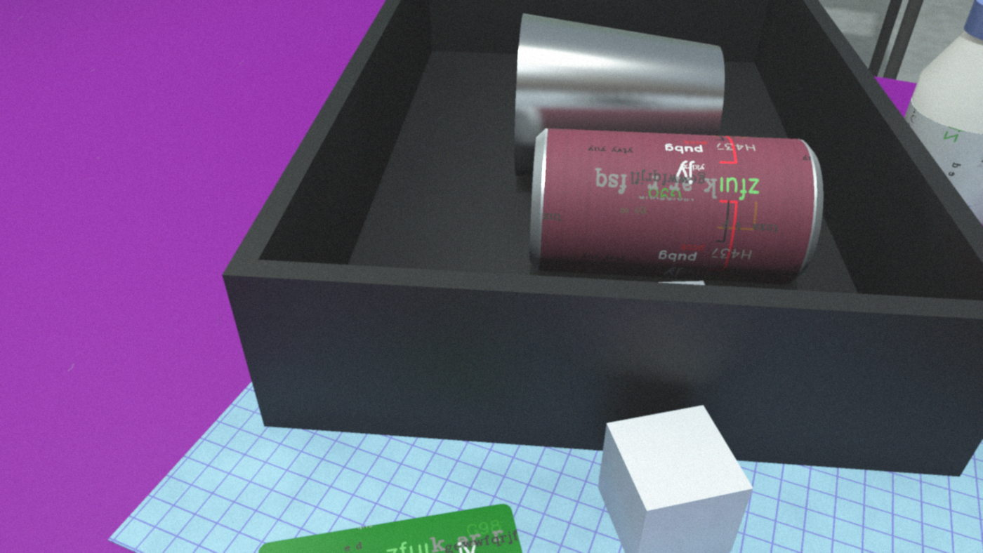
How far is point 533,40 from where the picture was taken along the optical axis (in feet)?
1.26

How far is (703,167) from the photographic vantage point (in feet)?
1.06

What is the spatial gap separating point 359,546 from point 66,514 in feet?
0.34

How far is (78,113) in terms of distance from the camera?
0.51 meters

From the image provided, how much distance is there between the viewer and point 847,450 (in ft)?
0.90

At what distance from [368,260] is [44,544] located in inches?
7.02

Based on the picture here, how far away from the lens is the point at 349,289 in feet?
0.82

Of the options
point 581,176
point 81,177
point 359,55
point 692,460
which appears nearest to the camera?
point 692,460

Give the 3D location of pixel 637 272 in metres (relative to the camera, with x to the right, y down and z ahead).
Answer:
(0.066, -0.002, 0.345)

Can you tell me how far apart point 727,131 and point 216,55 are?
383 millimetres

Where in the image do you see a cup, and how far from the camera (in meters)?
(611, 83), 0.380 meters

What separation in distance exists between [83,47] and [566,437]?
0.53 m

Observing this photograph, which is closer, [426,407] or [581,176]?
[426,407]

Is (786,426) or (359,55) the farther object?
(359,55)

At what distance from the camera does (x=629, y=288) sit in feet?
0.80

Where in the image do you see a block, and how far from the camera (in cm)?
[672,484], 23.4 cm

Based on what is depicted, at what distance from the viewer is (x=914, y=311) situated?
0.773 feet

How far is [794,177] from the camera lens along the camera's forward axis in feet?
1.05

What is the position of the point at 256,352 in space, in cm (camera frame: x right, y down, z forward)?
(-8.3, 2.7, 27.1)
